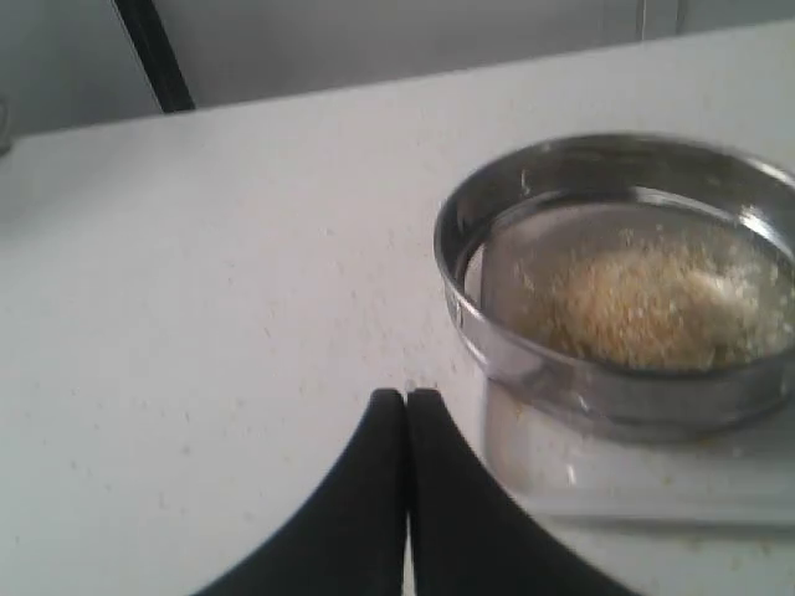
Input: how far to strafe and how far to raise or lower to aim at the white tray seen at column 621, row 477
A rough figure will do.
Output: right: 10 centimeters, then down: 11 centimeters
Input: teleop check: sideways distance from claw to the sieve seen at column 627, row 279? A rough figure will do.
Output: right: 12 centimeters
Input: Report the distance the sieve seen at column 627, row 279 lies ahead of the fingertips along the gripper's heading. A rough figure will do.
Output: 21 centimeters
Input: What forward distance along the gripper's pointing direction separates the fingertips from the white tray seen at column 621, row 477? A rough figure will do.
Output: 12 centimeters
